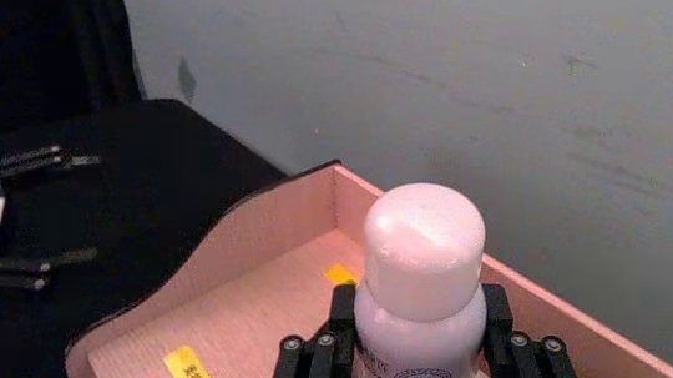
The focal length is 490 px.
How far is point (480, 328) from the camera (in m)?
0.143
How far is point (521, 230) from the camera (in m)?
0.366
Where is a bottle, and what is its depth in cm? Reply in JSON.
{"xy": [419, 301], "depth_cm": 13.0}
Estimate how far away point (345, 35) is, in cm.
44.0
